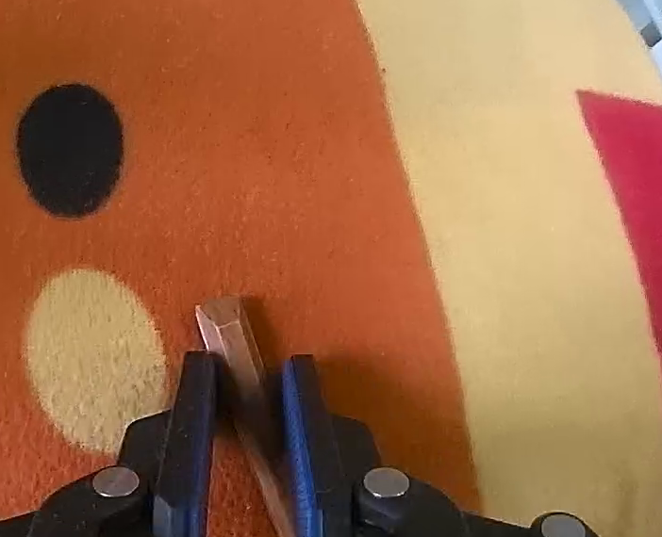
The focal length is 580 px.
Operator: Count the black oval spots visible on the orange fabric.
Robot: There is one black oval spot.
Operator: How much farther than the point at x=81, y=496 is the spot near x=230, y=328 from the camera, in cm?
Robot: Around 5.2 cm deeper.
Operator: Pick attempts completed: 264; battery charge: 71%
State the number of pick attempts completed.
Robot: 264 pick attempts have been completed.
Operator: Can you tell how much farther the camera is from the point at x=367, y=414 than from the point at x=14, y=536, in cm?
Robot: It's 6.9 cm farther away.
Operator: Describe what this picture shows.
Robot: A gripper with two dark fingers is positioned around a thin brown stick-like object above a colorful fabric with orange, yellow and pinkish-red areas.
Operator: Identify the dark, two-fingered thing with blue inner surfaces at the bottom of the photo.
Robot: A robot gripper
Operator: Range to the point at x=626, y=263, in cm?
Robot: 18.1 cm, roughly.
